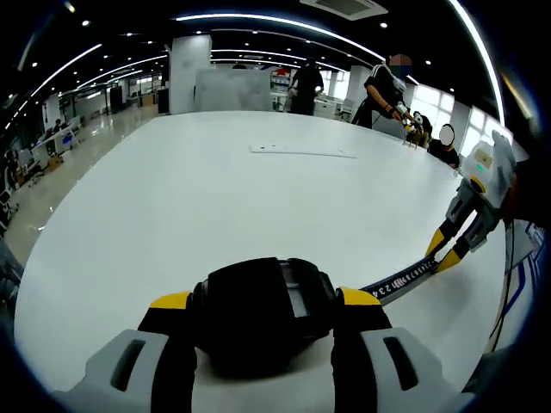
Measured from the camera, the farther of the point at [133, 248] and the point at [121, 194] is the point at [121, 194].
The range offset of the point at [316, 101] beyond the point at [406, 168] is 93.5 inches.
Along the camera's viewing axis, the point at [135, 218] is 8.0 inches out.
